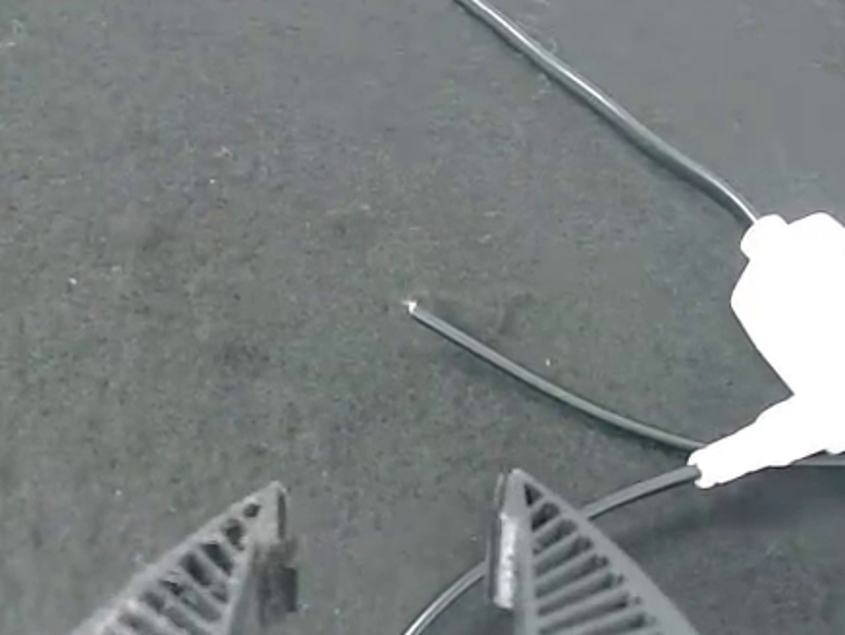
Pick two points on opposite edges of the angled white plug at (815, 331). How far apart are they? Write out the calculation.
Physical size: about 5.5 cm
Edge pixels: (790, 222), (843, 451)
Size in the image = sqrt((843 - 790)^2 + (451 - 222)^2) = 235 px
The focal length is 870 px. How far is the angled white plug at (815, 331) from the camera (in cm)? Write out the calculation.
Depth = focal length * physical size / size in the image = 870 * 5.5 / 235 = 20.4 cm
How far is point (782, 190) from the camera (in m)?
0.233
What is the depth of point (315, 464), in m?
0.201
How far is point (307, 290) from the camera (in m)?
0.225
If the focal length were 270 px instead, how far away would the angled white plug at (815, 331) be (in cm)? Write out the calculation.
Depth = focal length * physical size / size in the image = 270 * 5.5 / 235 = 6.3 cm
